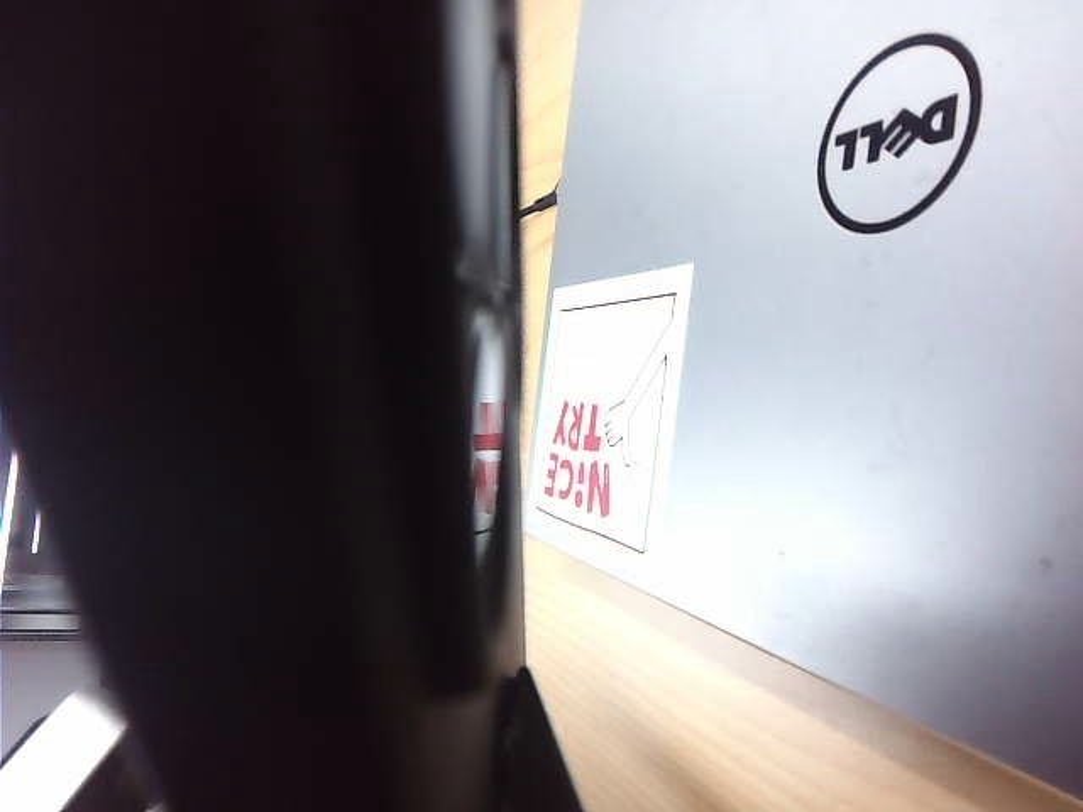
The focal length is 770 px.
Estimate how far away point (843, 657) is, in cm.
15.7
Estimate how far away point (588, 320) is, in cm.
27.1
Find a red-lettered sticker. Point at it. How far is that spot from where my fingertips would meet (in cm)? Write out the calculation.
Where the fingertips would meet: pixel (479, 702), depth ≈ 9.6 cm
Red-lettered sticker: pixel (610, 406), depth ≈ 25.0 cm
Forward = object depth - fingertip depth = 25.0 - 9.6 = 15.4 cm
Right of the fingertips ≈ 2.8 cm
Down from the fingertips ≈ -3.6 cm
Distance = √(forward² + right² + down²) = √(15.4² + 2.8² + (-3.6)²) = 16.1 cm
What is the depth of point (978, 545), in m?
0.133
